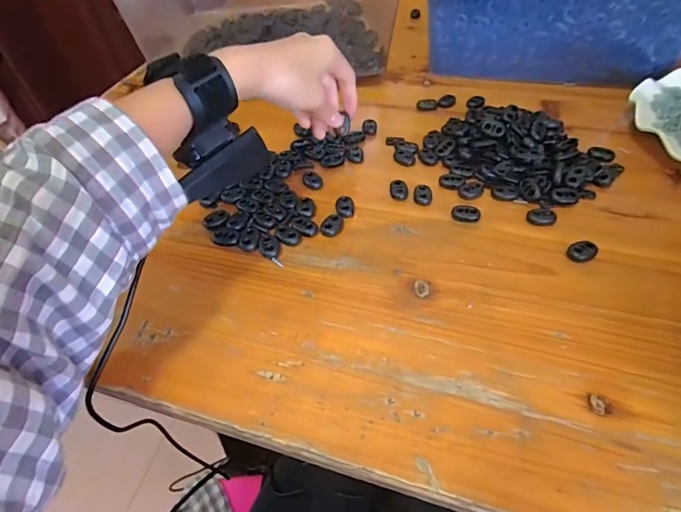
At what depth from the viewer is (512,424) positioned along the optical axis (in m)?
0.224

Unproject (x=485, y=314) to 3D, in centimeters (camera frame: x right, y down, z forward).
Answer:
(9.5, 3.8, 27.2)

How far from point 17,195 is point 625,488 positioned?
0.311 meters

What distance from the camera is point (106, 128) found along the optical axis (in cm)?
20.2

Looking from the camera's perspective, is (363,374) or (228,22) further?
(228,22)

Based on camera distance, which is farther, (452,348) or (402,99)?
(402,99)

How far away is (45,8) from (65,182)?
4.560ft

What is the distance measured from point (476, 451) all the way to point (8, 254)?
23.7 cm

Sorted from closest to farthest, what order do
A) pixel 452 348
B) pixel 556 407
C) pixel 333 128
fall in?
pixel 556 407 < pixel 452 348 < pixel 333 128

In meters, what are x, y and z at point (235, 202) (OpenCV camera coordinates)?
(-0.089, -0.045, 0.348)

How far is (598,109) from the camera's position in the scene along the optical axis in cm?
42.5

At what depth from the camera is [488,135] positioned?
37.4 centimetres

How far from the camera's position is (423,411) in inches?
9.08

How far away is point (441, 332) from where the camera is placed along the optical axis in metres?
0.264

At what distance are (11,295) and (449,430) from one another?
0.713 feet

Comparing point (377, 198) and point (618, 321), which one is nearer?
point (618, 321)

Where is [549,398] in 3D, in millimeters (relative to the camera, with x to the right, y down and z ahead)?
(116, 79, 232)

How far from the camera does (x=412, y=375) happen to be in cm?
24.5

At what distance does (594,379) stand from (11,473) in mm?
285

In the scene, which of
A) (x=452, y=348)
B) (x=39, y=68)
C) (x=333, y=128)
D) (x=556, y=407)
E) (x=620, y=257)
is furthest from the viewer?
(x=39, y=68)

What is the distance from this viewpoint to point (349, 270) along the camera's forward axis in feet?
0.993

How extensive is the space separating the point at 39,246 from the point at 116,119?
0.073m

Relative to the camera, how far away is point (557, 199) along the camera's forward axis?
33.4 centimetres
